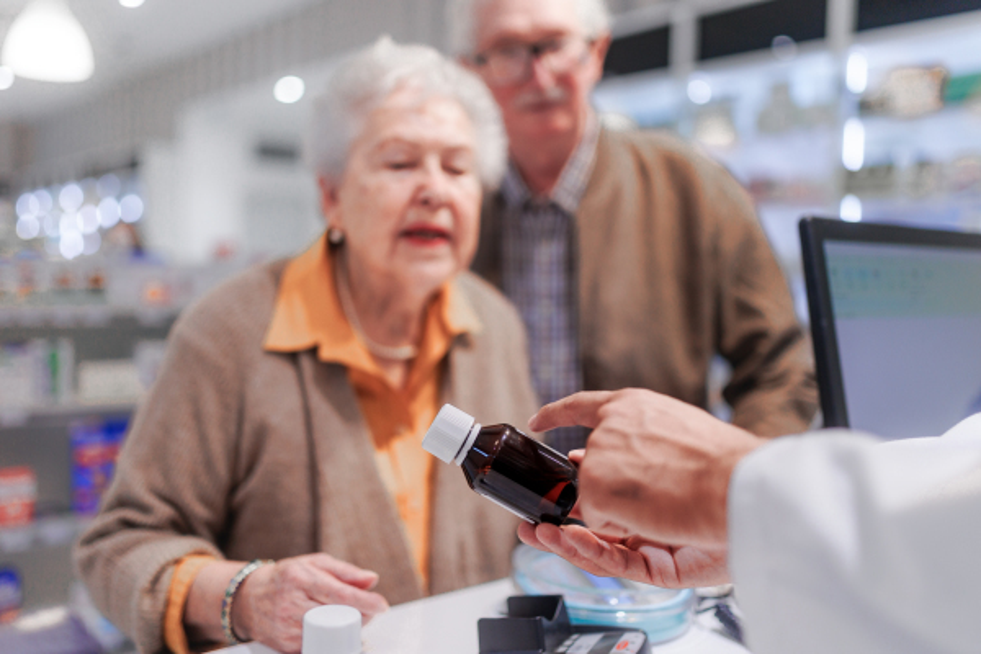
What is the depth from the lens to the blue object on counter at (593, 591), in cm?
91.2
